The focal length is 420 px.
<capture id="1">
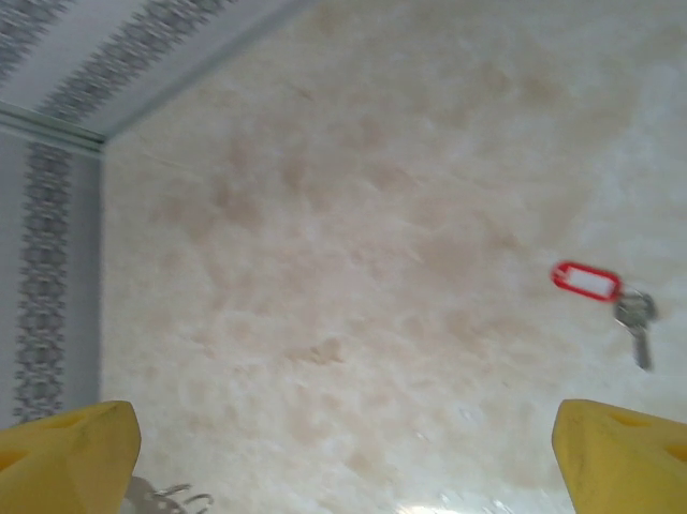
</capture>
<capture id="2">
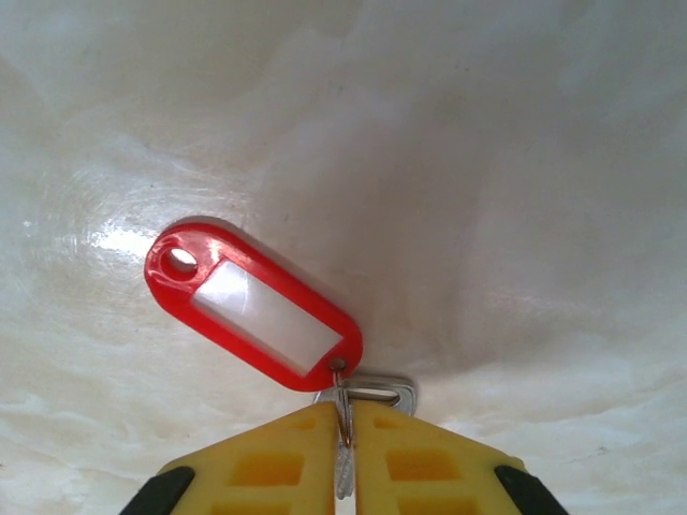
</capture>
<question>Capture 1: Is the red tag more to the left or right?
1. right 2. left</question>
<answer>1.</answer>
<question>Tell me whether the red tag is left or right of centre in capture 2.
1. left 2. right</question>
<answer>1.</answer>
